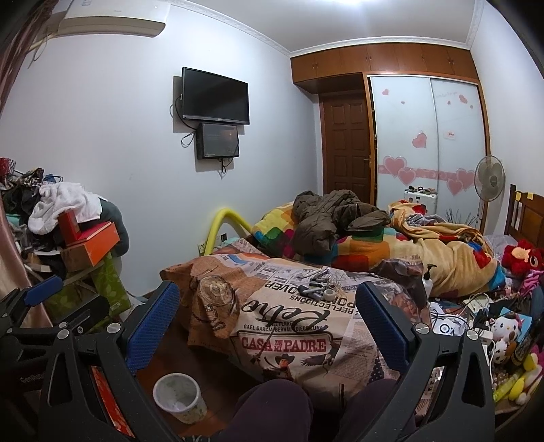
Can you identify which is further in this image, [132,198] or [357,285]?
[132,198]

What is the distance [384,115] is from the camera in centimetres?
188.8

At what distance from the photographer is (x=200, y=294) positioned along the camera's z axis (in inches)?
26.14

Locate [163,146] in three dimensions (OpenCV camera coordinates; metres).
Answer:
(-0.713, -0.552, 1.271)

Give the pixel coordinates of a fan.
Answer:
(489, 180)

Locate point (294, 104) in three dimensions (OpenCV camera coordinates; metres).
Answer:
(0.400, -1.639, 2.494)

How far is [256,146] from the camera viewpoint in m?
2.028

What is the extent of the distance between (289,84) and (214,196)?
1899 mm

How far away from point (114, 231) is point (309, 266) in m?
0.875

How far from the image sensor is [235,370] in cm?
81.9

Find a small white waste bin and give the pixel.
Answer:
[179,397]

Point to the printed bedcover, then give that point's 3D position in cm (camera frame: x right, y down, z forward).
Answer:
[286,326], at (5.9, 29.3, 55.3)

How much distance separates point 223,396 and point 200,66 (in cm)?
219.7

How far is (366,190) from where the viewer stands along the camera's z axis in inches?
112.13

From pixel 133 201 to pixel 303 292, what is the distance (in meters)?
1.177

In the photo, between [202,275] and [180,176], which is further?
[180,176]

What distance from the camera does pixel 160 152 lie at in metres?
1.261

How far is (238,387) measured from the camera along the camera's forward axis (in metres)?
0.720

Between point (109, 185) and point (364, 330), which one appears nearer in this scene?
point (364, 330)

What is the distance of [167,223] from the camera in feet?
4.576
